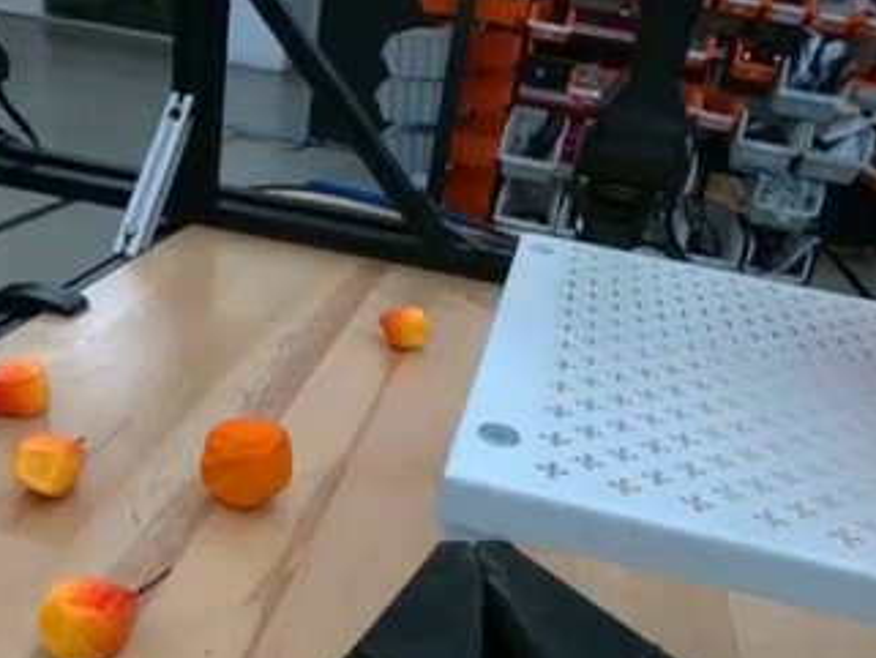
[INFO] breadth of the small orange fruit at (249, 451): 40 millimeters
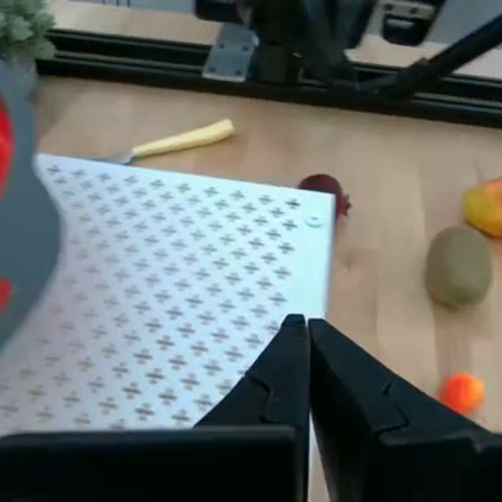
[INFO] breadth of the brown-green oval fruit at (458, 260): 49 millimeters
